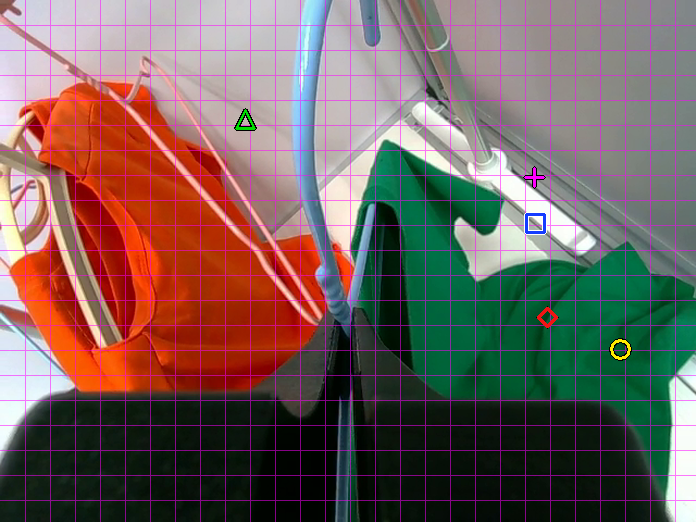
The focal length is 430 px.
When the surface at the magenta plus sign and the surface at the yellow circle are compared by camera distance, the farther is the surface at the magenta plus sign.
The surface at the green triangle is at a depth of 63.4cm.
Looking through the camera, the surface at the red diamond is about 48.4cm away.
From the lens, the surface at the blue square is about 55.7cm away.
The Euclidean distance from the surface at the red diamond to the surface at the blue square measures 13.6cm.
